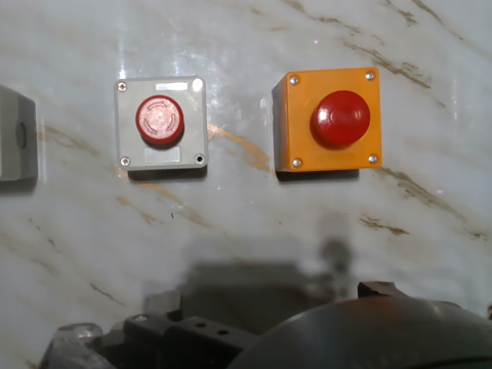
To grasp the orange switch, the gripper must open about 8.5cm.
